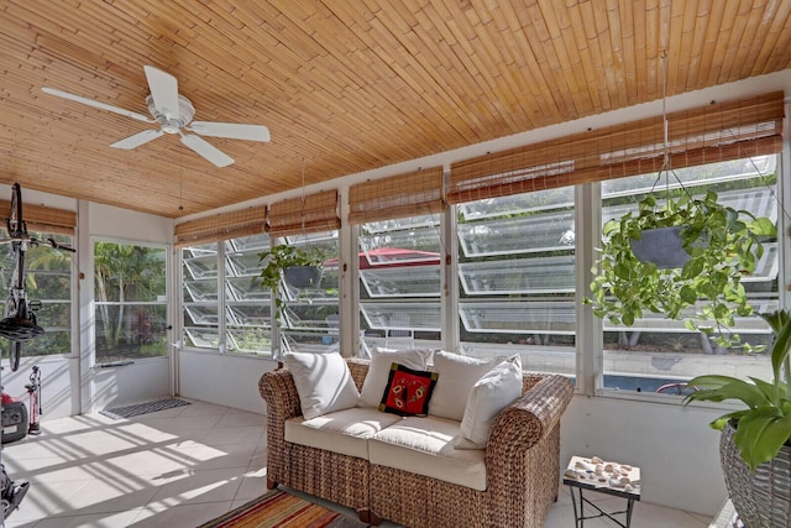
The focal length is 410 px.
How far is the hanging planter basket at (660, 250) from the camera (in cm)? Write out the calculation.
Edge pixels: (631, 247), (684, 247)
True span ~ 24.1 cm
Span in pixels = 684 - 631 = 53 px
Depth = focal length * true span / span in pixels = 410 * 24.1 / 53 = 186.4 cm
